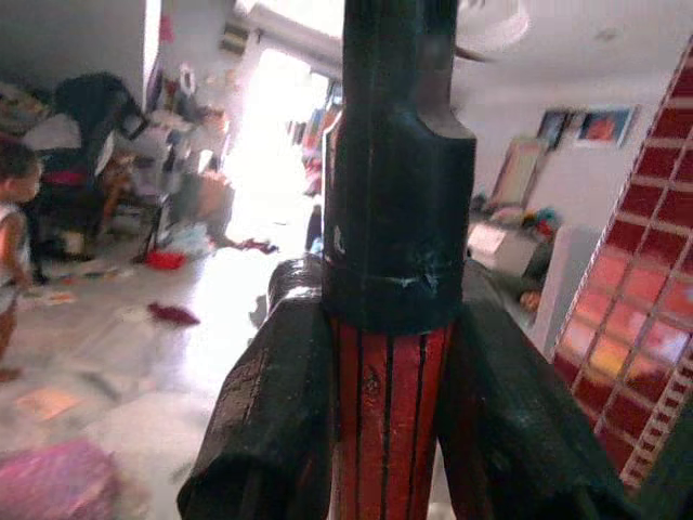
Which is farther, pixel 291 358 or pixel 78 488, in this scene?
pixel 78 488

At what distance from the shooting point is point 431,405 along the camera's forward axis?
72 mm

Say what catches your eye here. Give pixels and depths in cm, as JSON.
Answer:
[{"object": "red ribbed shaft", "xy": [389, 417], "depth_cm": 7.2}]

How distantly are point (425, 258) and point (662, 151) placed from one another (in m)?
0.611

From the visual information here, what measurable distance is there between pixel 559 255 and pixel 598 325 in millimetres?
237

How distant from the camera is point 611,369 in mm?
533

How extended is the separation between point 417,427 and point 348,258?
31mm

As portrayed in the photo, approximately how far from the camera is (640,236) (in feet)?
1.759

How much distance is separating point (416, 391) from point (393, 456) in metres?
0.013

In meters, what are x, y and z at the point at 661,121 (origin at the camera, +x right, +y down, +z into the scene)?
(0.383, -0.172, 0.538)

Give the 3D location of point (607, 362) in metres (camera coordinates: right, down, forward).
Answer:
(0.317, 0.124, 0.538)

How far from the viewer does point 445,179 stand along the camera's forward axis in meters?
0.060

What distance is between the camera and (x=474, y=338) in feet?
0.219

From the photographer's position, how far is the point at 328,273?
6.9cm

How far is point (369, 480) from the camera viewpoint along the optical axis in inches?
3.05

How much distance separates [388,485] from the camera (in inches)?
3.03

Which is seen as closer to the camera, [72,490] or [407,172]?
[407,172]

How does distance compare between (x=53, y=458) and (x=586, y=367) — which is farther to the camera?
(x=53, y=458)
